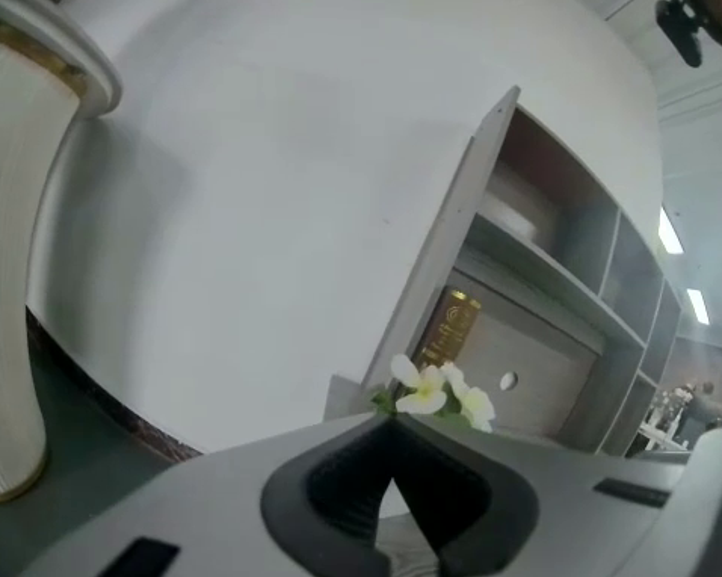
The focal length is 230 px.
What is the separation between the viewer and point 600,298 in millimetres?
291

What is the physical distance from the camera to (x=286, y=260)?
1.354 ft

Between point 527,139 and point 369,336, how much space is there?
1.553 feet

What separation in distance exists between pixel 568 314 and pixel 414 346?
1.454ft

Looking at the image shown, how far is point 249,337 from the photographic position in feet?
1.376

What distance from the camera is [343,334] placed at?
42.6 cm

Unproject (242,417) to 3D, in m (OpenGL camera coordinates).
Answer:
(-0.262, -0.273, -0.428)

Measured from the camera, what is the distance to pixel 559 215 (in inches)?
16.21

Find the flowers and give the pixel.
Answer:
[438, 390]

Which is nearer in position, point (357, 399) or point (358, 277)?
point (357, 399)

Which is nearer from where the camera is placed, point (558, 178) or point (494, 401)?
point (558, 178)

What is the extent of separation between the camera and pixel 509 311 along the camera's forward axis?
0.417m

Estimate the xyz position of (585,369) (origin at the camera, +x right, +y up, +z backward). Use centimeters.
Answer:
(63.4, -22.5, -44.6)

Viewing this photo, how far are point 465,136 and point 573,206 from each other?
290 mm

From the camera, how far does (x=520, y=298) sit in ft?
1.334

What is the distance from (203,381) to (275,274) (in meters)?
0.285

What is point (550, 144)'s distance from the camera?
284 mm

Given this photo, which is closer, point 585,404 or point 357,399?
point 357,399
